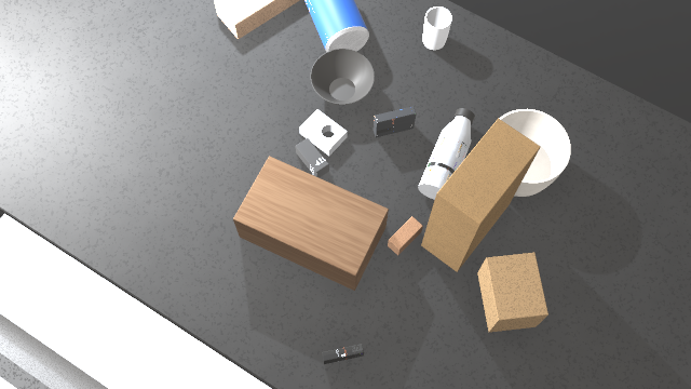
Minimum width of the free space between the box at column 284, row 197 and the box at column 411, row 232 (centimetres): 1.4
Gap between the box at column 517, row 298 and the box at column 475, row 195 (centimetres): 2.4
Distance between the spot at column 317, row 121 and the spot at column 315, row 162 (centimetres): 7.3
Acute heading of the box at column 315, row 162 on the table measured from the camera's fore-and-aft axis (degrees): 37
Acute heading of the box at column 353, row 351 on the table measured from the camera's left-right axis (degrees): 12
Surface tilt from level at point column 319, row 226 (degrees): 0
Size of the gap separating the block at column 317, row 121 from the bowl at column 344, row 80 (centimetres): 1.8
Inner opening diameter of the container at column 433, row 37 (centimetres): 3.8
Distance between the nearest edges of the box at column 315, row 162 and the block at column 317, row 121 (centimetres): 0.6
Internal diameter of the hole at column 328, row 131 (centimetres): 2.1
